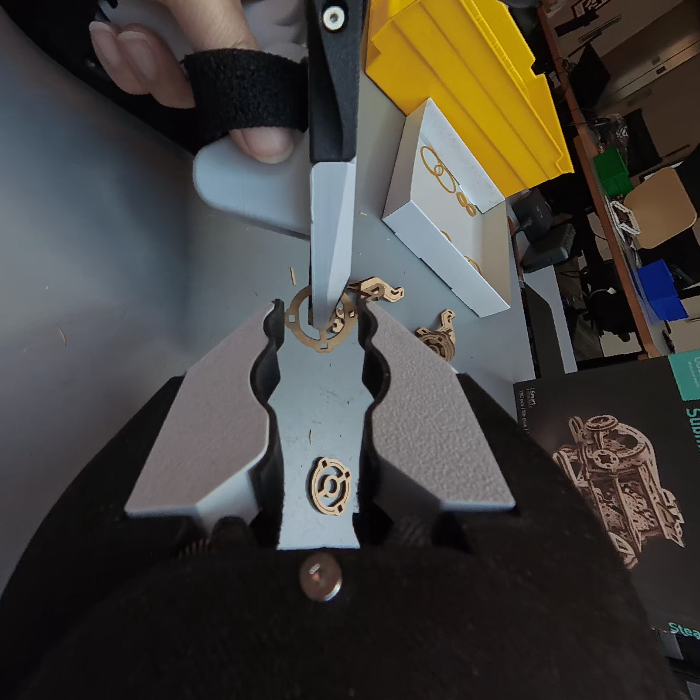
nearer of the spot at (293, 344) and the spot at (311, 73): The spot at (311, 73)
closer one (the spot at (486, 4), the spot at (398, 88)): The spot at (398, 88)
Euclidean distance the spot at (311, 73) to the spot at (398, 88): 34.5 centimetres
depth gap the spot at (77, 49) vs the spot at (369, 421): 6.6 centimetres
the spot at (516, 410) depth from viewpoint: 40.1 centimetres
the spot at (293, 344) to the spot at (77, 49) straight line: 17.6 centimetres
